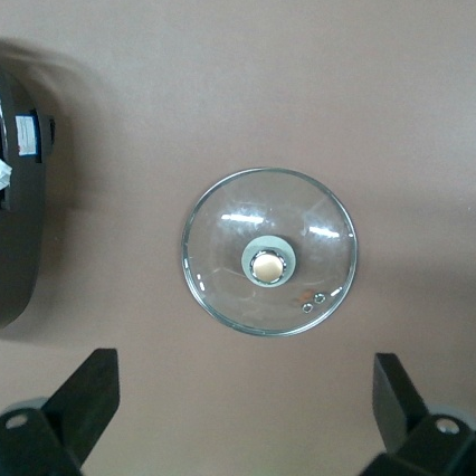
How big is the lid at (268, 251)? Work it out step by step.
Actual size ≈ 23.9 cm
Opposite edges: (182, 251), (357, 251)
Size in pixels = 357 − 182 = 175 px
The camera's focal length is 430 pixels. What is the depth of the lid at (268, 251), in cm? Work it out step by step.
Depth = focal length × actual size / size in pixels = 430 × 23.9 / 175 = 58.7 cm
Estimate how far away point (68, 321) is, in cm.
62.6
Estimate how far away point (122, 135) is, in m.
0.576
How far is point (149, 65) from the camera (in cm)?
55.9
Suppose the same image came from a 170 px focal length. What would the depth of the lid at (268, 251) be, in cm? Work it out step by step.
Depth = focal length × actual size / size in pixels = 170 × 23.9 / 175 = 23.2 cm
